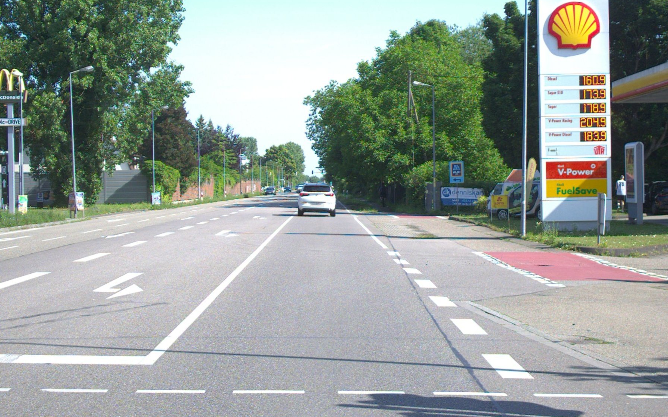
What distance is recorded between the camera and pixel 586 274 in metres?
22.0

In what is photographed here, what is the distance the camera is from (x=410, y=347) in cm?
1203

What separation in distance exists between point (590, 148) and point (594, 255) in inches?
362

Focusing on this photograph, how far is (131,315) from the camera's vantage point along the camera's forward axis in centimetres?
1448

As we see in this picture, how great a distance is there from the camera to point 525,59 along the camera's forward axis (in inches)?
2656

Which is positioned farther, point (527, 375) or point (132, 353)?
point (132, 353)

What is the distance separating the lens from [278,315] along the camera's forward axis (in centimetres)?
1462

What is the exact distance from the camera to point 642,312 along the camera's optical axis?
15287 millimetres

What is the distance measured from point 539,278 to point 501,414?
12592 mm

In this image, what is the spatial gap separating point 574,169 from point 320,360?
27.2 m

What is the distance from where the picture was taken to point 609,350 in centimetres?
1195

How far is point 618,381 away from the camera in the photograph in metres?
10.1

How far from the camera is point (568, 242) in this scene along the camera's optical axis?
1251 inches

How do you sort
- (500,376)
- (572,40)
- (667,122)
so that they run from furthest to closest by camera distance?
(667,122) → (572,40) → (500,376)

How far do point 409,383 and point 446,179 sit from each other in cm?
6093

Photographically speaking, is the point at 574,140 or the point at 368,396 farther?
the point at 574,140

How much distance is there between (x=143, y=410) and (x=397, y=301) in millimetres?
8220

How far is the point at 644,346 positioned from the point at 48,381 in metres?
5.69

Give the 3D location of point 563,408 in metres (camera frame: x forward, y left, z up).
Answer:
(8.84, -1.58, -1.37)

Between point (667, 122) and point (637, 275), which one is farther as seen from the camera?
point (667, 122)

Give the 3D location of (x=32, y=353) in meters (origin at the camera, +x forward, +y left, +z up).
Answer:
(11.28, 2.66, -1.27)

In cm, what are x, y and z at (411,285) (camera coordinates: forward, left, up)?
(1910, -116, -115)

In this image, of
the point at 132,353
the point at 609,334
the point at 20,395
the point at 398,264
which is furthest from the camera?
the point at 398,264
